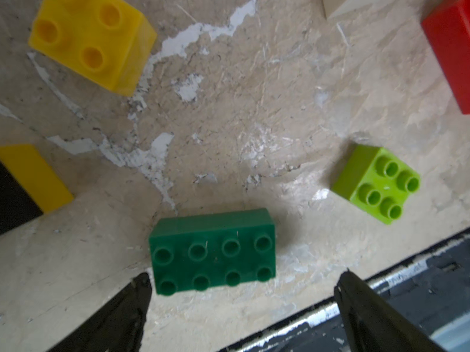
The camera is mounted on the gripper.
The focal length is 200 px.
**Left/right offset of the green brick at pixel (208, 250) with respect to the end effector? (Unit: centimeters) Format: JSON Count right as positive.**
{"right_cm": -2.0}

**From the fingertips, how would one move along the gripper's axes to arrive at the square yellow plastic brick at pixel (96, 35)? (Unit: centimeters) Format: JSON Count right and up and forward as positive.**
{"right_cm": -5.9, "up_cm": 9.8, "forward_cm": 2.9}

